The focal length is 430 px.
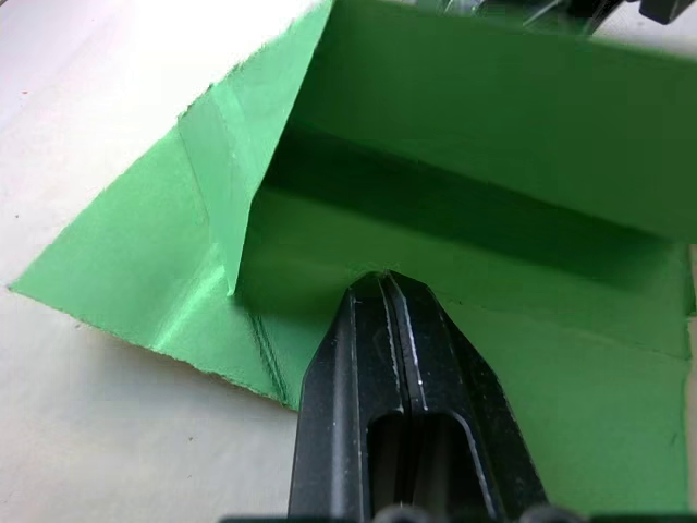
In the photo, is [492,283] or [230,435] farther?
[492,283]

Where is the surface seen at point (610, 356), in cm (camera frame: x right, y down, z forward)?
(6.0, 2.2, 9.7)

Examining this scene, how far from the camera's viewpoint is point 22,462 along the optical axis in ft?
0.279

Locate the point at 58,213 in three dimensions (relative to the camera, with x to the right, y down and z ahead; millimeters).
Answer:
(-74, -12, 107)

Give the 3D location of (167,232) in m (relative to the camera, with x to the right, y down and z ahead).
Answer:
(-0.043, -0.006, 0.100)

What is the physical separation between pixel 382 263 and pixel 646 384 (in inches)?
2.53

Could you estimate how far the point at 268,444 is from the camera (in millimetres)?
83

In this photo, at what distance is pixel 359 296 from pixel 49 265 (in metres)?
0.073

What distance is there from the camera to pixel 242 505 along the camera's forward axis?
0.079 metres

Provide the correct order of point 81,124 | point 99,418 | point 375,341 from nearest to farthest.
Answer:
point 375,341 < point 99,418 < point 81,124

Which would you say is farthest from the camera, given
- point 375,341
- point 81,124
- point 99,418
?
point 81,124

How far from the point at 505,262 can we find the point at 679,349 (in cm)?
4.3

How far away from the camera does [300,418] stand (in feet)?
0.200

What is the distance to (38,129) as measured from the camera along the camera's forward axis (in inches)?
5.05

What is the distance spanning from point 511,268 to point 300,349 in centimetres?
5.6

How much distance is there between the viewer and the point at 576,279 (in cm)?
10.6

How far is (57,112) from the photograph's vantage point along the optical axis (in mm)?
132

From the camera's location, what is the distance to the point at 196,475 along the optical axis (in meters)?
0.082

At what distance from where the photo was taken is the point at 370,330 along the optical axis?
2.70 inches

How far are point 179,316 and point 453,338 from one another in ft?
0.190

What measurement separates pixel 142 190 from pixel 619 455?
4.78 inches

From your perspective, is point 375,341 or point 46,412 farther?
point 46,412
